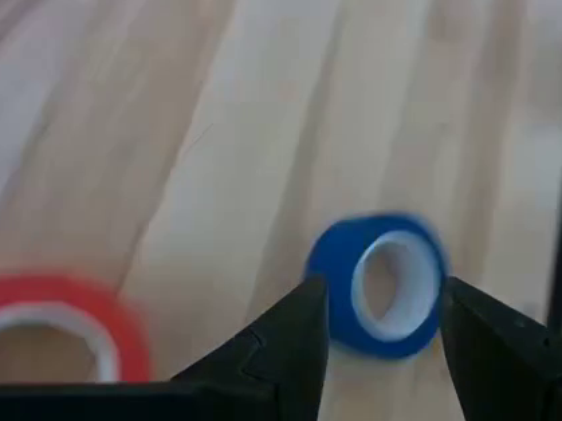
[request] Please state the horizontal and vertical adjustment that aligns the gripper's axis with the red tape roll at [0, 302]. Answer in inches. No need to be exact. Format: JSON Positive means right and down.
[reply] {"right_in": -4, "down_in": 0}
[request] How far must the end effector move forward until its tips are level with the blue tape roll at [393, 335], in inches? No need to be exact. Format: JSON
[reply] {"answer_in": 3}
